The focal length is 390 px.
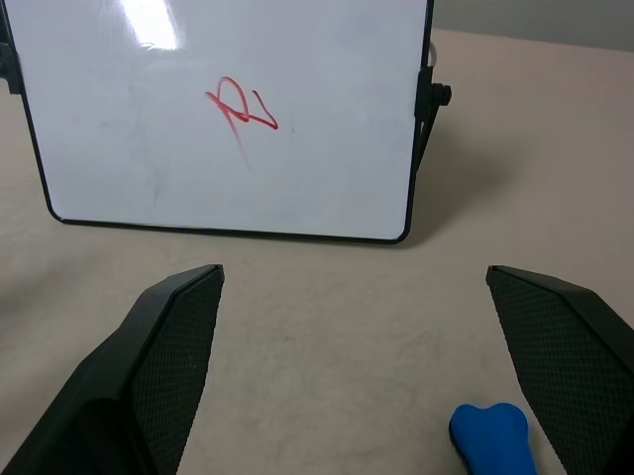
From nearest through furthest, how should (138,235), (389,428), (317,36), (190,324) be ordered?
1. (190,324)
2. (389,428)
3. (317,36)
4. (138,235)

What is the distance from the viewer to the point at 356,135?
0.872 feet

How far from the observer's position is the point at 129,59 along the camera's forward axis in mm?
266

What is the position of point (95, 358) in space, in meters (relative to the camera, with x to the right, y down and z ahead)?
(-0.034, 0.019, 0.061)

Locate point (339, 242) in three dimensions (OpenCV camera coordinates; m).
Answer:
(0.021, 0.004, 0.298)

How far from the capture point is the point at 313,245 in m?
0.297

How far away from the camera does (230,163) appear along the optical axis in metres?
0.282

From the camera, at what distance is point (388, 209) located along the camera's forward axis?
0.282m

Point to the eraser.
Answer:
(491, 438)

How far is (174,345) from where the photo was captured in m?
0.070

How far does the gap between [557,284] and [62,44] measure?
12.78 inches

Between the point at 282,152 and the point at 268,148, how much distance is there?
0.010 meters

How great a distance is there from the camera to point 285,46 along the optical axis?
25.1 centimetres

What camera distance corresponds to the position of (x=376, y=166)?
0.893 ft

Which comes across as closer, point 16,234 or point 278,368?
point 278,368

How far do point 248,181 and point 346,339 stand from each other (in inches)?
5.19

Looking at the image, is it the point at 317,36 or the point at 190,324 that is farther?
the point at 317,36

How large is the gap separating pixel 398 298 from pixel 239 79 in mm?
182
